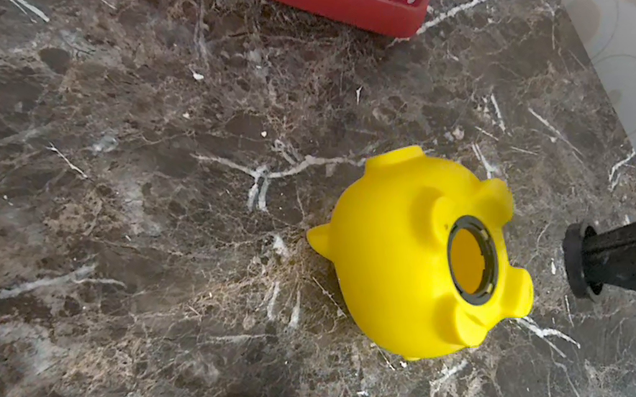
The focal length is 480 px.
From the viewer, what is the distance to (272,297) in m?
0.301

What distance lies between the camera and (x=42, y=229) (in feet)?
0.817

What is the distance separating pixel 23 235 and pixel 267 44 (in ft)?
0.705

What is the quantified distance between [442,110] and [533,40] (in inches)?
8.40

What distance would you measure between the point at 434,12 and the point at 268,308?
350mm

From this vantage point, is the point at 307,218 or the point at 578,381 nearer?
the point at 307,218

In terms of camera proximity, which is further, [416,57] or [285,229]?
[416,57]

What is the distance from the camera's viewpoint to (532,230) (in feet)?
1.504

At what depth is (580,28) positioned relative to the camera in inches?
28.14

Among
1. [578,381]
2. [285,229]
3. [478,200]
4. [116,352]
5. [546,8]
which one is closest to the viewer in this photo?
[116,352]

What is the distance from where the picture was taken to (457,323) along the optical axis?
0.239m

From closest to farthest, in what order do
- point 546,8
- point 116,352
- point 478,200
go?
point 116,352 < point 478,200 < point 546,8

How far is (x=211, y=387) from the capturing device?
0.860ft

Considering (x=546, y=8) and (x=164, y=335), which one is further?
(x=546, y=8)

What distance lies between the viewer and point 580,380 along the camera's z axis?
0.419m

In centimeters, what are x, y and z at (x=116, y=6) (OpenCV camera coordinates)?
(-13.2, -11.6, 32.1)

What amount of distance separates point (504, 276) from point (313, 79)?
20.1 centimetres

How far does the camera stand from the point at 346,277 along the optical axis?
28.6 centimetres

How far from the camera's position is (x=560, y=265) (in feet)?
1.514

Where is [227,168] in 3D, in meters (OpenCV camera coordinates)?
(-0.060, -0.017, 0.319)

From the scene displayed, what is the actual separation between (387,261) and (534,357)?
22.4 centimetres

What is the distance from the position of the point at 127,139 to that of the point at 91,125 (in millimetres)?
21

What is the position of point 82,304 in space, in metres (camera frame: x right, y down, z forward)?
(-0.123, 0.052, 0.246)
